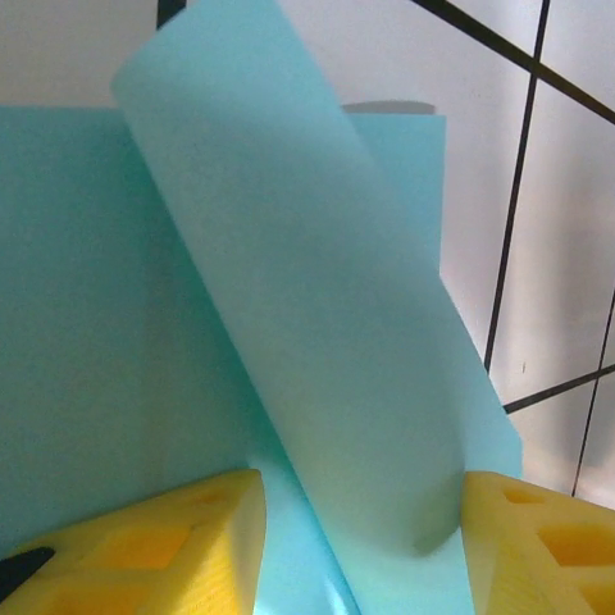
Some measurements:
In the wrist view, the vertical jog that puts the tool tip in line with the sheet at 318,333 is 3.6 cm up.
